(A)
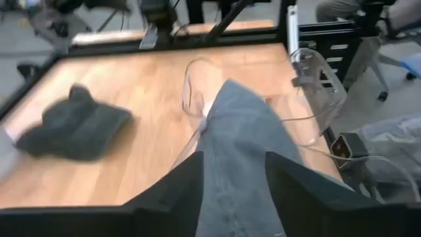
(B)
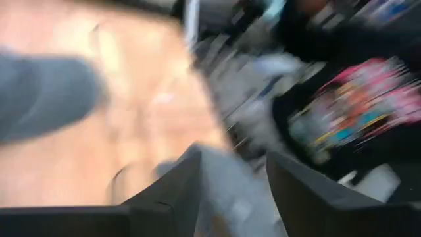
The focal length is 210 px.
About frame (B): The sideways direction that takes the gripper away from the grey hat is right.
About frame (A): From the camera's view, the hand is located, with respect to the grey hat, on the right.
